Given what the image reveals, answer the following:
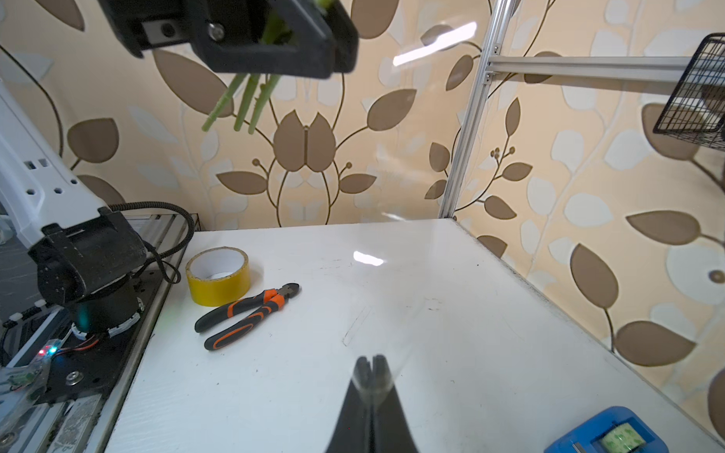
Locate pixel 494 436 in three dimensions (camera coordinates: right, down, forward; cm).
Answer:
(16.0, 23.7, 31.4)

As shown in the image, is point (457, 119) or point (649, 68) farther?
point (457, 119)

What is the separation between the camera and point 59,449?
266mm

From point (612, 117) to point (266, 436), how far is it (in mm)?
707

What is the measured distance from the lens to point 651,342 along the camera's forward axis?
416 mm

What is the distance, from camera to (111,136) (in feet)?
1.854

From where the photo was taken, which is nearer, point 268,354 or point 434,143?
point 268,354

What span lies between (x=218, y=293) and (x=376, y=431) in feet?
1.452

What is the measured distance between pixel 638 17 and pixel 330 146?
2.084ft

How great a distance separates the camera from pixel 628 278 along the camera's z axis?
0.442 m

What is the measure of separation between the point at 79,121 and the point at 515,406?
905 mm

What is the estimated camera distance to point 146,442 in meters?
0.280

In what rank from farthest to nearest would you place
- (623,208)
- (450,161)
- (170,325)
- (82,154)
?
(450,161) > (82,154) > (623,208) > (170,325)

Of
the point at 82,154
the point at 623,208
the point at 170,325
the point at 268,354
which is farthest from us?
the point at 82,154

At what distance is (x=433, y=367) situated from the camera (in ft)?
1.259

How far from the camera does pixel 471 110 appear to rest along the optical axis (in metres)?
0.762

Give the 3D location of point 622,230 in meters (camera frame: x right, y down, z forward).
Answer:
(0.460, 0.008, 0.449)

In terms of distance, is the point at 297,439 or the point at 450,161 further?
the point at 450,161

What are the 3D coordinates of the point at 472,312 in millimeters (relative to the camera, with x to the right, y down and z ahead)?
(211, 152, 493)

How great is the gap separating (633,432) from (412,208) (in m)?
0.667

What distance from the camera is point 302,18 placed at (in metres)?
0.110

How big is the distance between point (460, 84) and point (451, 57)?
2.87 inches

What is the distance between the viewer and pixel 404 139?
756 mm
